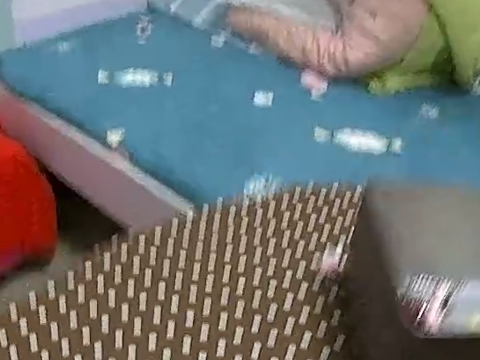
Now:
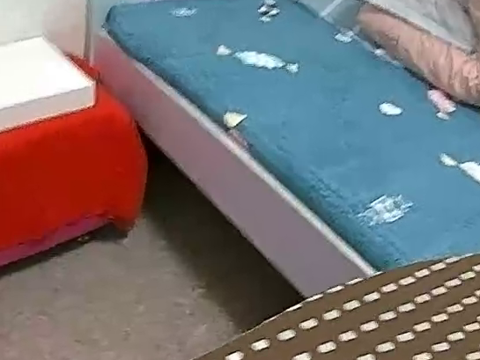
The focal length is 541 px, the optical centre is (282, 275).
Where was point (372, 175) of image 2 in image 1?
[249, 164]
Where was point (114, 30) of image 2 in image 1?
[3, 76]
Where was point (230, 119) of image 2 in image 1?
[112, 138]
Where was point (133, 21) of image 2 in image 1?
[18, 64]
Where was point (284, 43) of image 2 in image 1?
[159, 57]
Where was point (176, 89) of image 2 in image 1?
[63, 120]
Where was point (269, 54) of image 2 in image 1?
[146, 69]
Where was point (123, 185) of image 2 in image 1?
[34, 219]
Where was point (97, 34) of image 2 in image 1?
out of view
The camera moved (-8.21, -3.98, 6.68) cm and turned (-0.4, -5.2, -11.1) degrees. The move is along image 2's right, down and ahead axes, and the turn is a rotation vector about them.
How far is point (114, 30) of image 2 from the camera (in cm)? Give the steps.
In image 1: (3, 76)
Lens distortion: too large to triangulate
Estimated depth ≈ 107.8 cm
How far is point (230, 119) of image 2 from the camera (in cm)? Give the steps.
In image 1: (112, 138)
Lens distortion: too large to triangulate
Estimated depth ≈ 88.1 cm
